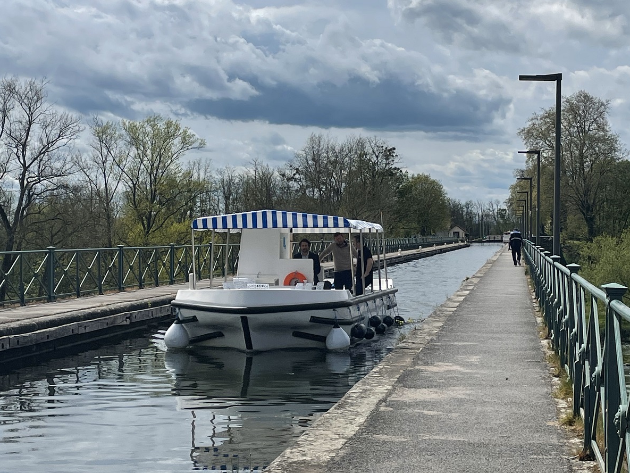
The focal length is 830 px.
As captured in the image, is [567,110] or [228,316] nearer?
[228,316]

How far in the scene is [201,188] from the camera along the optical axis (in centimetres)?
5451

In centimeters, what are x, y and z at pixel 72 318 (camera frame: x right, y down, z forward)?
(-440, 149, 1513)

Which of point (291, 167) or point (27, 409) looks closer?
point (27, 409)

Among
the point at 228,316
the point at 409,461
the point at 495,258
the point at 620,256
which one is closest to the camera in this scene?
the point at 409,461

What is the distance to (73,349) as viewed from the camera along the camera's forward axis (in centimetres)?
1432

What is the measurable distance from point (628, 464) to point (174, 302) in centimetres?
1137

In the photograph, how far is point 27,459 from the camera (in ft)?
23.2

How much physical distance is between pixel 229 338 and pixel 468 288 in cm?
1219

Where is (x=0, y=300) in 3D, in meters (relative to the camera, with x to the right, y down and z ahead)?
(-6.44, 1.32, 17.12)

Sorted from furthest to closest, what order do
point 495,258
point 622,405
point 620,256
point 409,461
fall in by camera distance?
point 495,258, point 620,256, point 409,461, point 622,405

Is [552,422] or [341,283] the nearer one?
[552,422]

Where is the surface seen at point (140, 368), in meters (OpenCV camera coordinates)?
(-2.66, 2.00, 12.68)

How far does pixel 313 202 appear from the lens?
2559 inches

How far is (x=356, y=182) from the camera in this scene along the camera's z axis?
6862cm

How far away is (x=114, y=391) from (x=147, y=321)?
24.8 ft

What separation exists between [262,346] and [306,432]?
25.5 ft

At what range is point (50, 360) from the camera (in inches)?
519

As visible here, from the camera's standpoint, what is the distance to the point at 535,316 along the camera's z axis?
1576 cm

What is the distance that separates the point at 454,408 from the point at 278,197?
57.5 metres

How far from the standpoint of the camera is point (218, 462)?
701 centimetres

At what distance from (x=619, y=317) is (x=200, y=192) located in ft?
168

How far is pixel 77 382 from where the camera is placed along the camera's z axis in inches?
443
